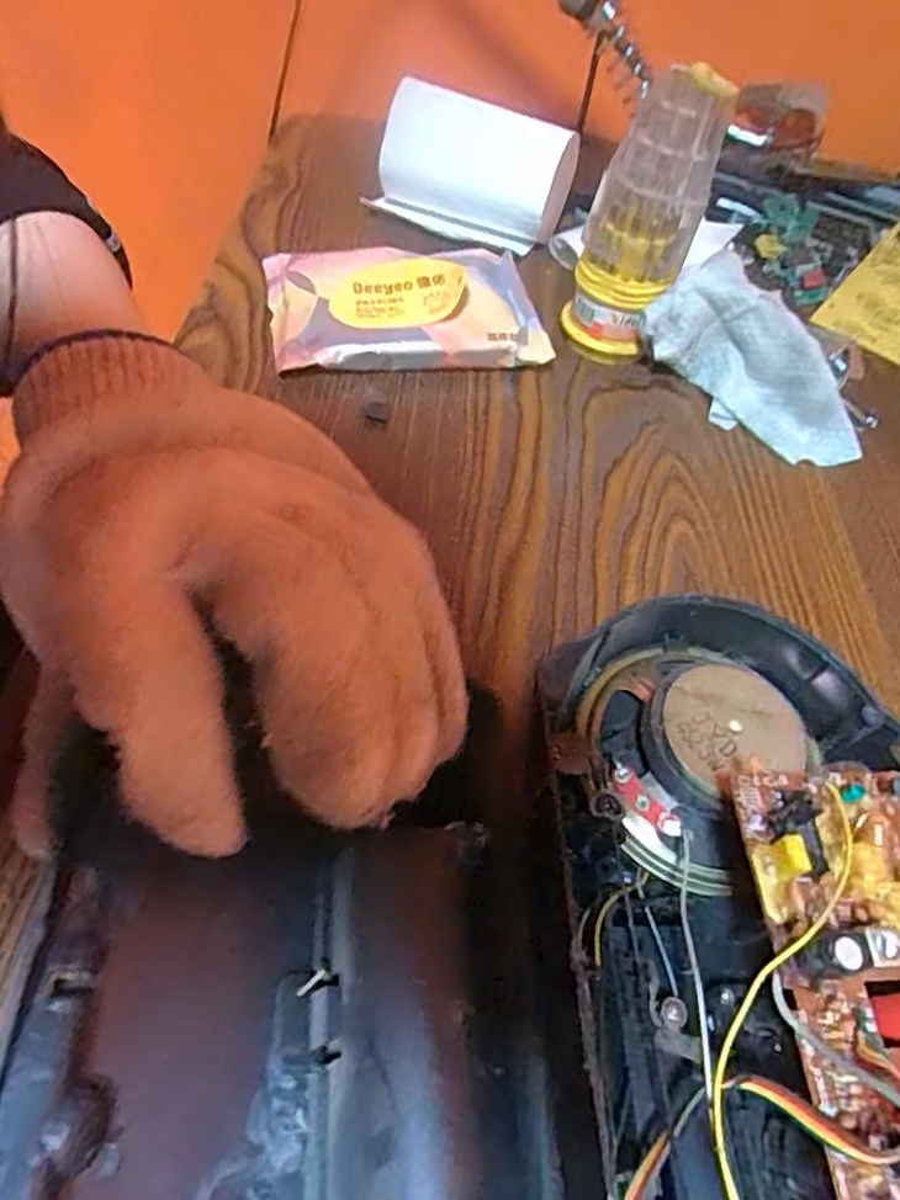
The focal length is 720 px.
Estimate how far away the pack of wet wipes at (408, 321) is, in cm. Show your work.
Edge pixels: (268, 310), (534, 305)
True size ~ 14.1 cm
Apparent size = sqrt((534 - 268)**2 + (310 - 305)**2) = 266 px
Distance = focal length * true size / apparent size = 720 * 14.1 / 266 = 38.2 cm
